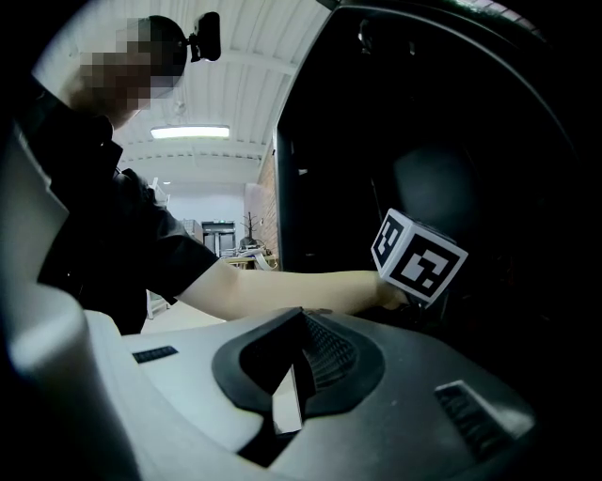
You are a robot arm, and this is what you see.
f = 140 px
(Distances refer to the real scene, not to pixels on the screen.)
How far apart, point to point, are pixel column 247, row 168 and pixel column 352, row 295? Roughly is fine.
315 centimeters

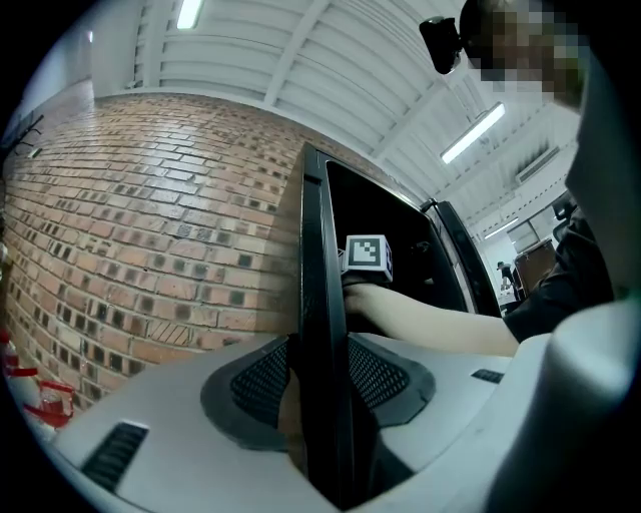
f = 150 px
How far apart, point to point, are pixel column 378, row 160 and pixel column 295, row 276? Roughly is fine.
224 centimeters

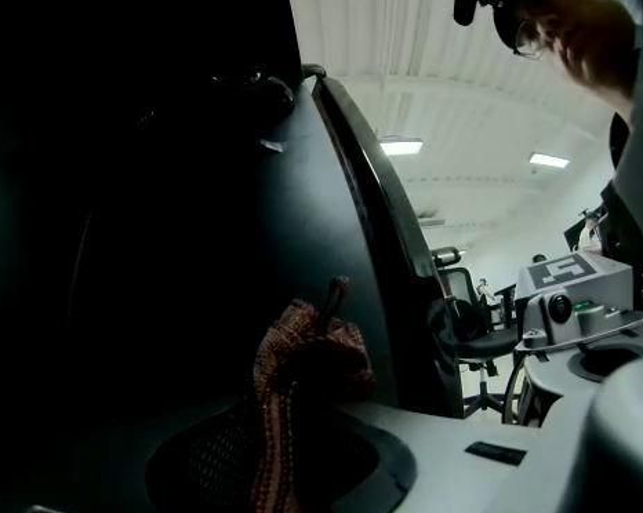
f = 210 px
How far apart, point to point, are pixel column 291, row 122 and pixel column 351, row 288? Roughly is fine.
20 centimeters

